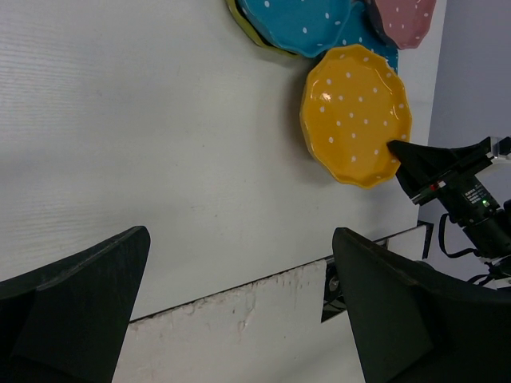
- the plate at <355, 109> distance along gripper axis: 29 centimeters
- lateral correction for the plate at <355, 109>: right
